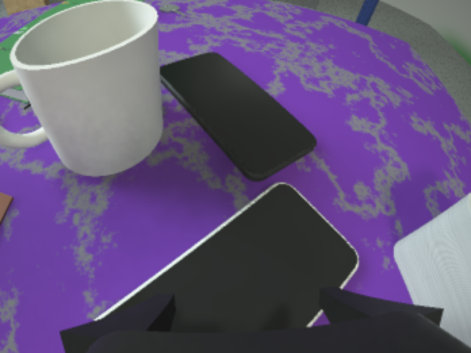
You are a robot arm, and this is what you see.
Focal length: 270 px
Operator: Along the approach vector, what's the offset from the TCP to the phone at pixel column 237, row 115, in centimeters? Just the number.
Robot: 9.1
Operator: Please give the three-axis offset from the jaws to the key at pixel column 171, row 10. [centimeters]
Robot: left 8.1, up 29.0, forward 20.2
Operator: Hey, is point column 108, row 11 within 41 cm of your fingertips right now? (yes/no)
Robot: yes
